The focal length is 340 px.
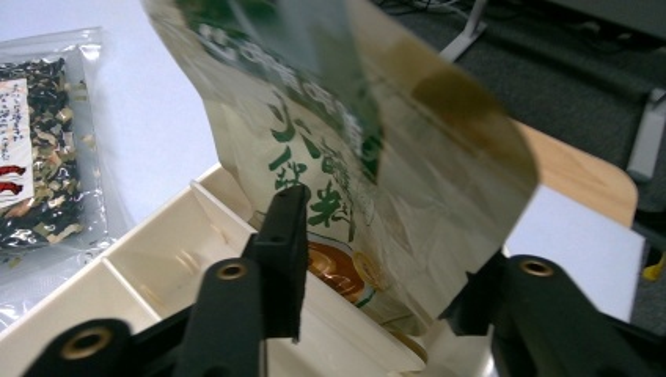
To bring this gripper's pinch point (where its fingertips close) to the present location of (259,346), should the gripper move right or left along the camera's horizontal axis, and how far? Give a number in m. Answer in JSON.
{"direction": "left", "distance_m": 0.020}

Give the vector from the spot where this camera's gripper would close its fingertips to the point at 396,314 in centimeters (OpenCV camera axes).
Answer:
(1.6, 4.3, 2.0)

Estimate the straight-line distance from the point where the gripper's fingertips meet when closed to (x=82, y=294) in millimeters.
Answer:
127

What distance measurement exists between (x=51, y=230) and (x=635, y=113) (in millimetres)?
1746

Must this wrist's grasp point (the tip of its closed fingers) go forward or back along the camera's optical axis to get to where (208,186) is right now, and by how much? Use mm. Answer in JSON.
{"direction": "forward", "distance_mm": 62}

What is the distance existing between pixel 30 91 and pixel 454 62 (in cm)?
145.2

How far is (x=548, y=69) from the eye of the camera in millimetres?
1427

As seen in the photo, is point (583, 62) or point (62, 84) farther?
point (583, 62)

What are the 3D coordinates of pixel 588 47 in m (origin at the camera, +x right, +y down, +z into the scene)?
(1.154, -0.635, 1.529)

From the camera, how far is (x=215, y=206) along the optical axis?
163mm

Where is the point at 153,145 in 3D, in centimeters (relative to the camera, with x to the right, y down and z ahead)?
(-13.1, -3.2, 24.8)

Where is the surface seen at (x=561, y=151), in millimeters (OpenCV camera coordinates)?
(198, -32, 294)

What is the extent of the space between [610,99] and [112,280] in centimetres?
172.6

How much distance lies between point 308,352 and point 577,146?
1360mm

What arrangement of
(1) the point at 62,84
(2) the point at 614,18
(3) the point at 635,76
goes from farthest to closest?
(3) the point at 635,76
(2) the point at 614,18
(1) the point at 62,84

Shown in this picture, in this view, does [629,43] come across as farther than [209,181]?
Yes

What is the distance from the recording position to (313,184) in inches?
4.64

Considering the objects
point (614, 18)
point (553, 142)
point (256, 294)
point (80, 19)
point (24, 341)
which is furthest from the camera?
point (614, 18)

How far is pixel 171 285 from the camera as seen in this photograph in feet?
0.60

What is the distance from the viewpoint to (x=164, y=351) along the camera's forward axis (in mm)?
62

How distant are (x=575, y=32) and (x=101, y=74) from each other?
1.98 metres

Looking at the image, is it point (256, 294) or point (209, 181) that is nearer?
point (256, 294)

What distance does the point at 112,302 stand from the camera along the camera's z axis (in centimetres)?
15.9

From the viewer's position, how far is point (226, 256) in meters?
0.20

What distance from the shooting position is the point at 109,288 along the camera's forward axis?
0.508ft

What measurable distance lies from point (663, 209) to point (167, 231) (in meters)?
1.46

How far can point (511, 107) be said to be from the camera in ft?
4.22
